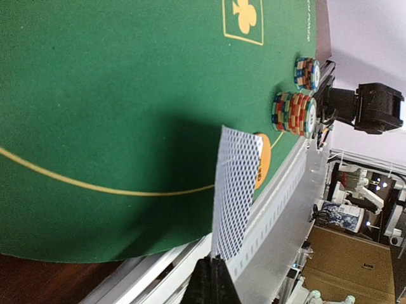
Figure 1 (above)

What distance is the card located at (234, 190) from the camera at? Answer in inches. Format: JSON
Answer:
{"estimate_in": 4.2}
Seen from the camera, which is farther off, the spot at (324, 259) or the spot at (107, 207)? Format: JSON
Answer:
{"estimate": "spot at (324, 259)"}
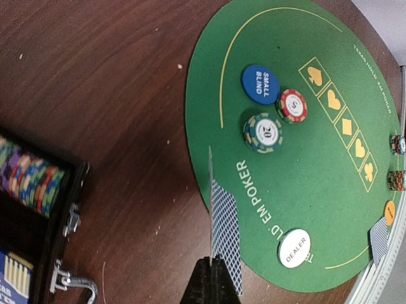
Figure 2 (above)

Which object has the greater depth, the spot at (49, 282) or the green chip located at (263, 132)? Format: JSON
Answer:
{"estimate": "green chip located at (263, 132)"}
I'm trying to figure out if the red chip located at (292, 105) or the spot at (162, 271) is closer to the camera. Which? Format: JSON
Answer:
{"estimate": "spot at (162, 271)"}
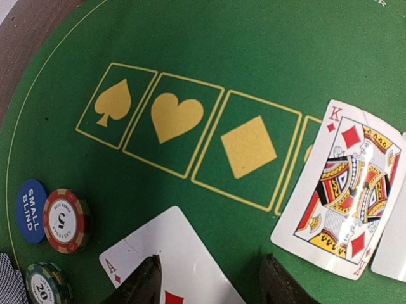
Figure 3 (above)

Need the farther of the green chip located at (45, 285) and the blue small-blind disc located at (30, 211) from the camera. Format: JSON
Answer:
{"estimate": "blue small-blind disc"}
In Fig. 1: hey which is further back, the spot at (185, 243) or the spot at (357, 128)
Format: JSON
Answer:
{"estimate": "spot at (357, 128)"}
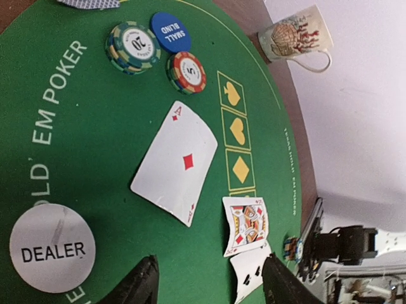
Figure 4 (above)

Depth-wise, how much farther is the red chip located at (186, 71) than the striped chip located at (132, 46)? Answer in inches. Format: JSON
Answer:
{"estimate_in": 1.8}
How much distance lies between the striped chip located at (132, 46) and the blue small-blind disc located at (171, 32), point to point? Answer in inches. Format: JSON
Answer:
{"estimate_in": 2.5}
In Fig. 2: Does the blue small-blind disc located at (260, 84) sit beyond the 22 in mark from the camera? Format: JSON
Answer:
{"estimate": false}
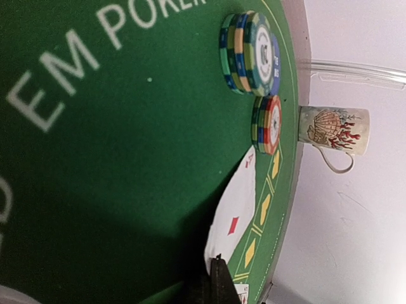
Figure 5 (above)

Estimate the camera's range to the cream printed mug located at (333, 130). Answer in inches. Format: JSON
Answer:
{"estimate_in": 13.6}
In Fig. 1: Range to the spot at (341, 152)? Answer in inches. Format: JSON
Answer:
{"estimate_in": 23.6}
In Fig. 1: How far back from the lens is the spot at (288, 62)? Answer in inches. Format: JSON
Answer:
{"estimate_in": 7.8}
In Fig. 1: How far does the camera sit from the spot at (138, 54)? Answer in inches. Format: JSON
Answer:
{"estimate_in": 3.0}
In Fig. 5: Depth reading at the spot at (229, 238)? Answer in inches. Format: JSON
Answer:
{"estimate_in": 4.4}
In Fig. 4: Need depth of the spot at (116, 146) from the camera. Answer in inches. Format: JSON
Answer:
{"estimate_in": 4.9}
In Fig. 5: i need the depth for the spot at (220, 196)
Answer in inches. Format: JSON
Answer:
{"estimate_in": 3.9}
